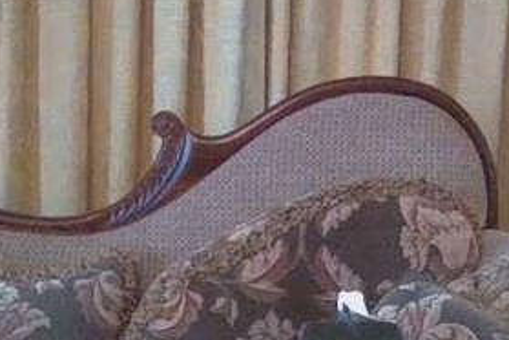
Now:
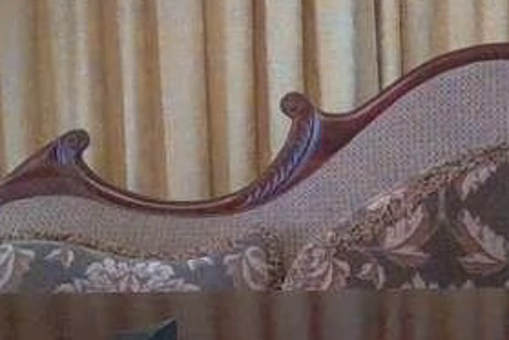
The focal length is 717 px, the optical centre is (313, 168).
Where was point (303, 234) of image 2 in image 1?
[164, 260]
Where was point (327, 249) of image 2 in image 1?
[181, 280]
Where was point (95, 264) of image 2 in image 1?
out of view
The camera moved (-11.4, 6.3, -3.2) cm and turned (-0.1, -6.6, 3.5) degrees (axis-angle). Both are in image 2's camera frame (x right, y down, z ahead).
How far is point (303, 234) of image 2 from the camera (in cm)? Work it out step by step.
In image 1: (164, 260)
Lens distortion: small
With the camera's turn undone = (164, 260) rotated by (0.1, 6.6, -3.5) degrees = (254, 263)
Parallax in x = 254 - 303 = -49 px
Pixels from centre = 254 - 313 = -59 px
Depth = (focal length * move right - pixels from centre * move ahead) / parallax = (717 * (-11.4) - (-59) * (-3.2)) / (-49) = (-8173.8 - 188.8) / (-49) = -8362.6 / (-49) = 170.7 cm
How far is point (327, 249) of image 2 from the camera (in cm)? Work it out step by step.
In image 1: (181, 280)
Lens distortion: small
With the camera's turn undone = (181, 280) rotated by (0.1, 6.6, -3.5) degrees = (272, 282)
Parallax in x = 272 - 327 = -55 px
Pixels from centre = 272 - 313 = -41 px
Depth = (focal length * move right - pixels from centre * move ahead) / parallax = (717 * (-11.4) - (-41) * (-3.2)) / (-55) = (-8173.8 - 131.2) / (-55) = -8305 / (-55) = 151.0 cm
